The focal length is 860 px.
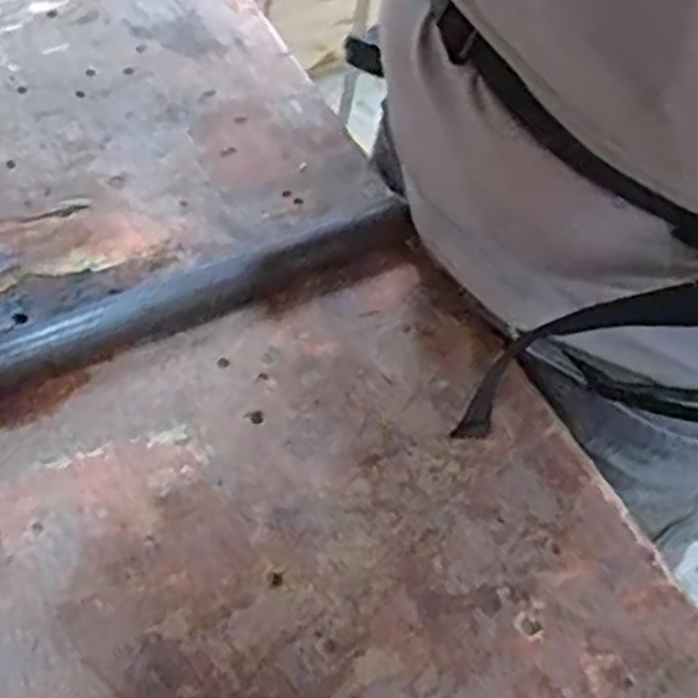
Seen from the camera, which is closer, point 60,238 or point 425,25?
point 425,25

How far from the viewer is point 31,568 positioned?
0.39 m

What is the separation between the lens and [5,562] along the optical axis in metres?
0.38

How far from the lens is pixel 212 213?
512mm

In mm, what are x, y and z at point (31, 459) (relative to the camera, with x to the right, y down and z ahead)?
(-157, 55, 412)

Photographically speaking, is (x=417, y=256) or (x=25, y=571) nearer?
(x=25, y=571)

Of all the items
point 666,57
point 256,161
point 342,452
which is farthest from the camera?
point 256,161

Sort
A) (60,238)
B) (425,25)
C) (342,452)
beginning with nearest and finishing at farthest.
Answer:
(425,25), (342,452), (60,238)

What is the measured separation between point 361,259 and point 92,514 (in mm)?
209

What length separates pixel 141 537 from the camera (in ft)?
1.32

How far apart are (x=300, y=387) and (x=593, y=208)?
0.18 metres

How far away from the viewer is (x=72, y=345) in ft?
1.42

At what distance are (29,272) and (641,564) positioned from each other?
354 mm

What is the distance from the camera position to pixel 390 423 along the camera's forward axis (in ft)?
1.49

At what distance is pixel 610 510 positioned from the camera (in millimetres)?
443

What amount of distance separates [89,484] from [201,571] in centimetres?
7.0

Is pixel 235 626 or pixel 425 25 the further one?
pixel 235 626

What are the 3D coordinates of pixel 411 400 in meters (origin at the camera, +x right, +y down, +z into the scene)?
(0.033, 0.027, 0.461)

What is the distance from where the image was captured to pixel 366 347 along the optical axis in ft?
1.56

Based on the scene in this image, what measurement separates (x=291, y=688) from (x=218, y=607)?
48 mm

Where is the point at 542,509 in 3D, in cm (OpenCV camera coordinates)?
(9.5, 7.9, 43.9)

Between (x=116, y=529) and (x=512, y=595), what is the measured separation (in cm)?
18.9

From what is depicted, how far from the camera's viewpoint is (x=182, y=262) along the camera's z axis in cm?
48.9
